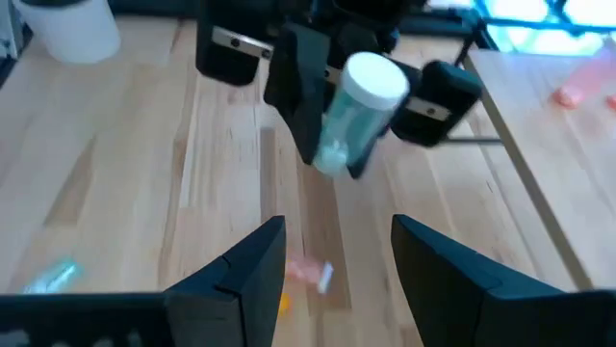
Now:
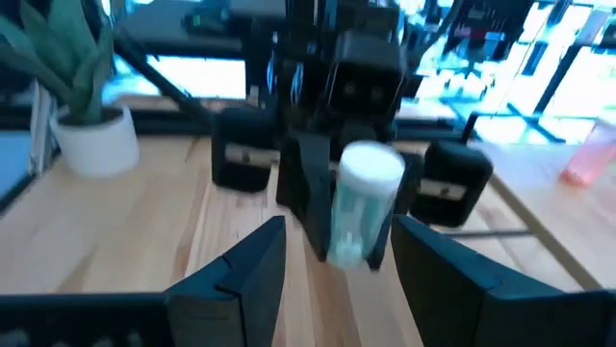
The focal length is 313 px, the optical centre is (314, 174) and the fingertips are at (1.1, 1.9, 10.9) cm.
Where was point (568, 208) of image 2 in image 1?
[547, 131]
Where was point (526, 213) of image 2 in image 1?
[506, 134]
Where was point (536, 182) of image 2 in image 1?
[525, 101]
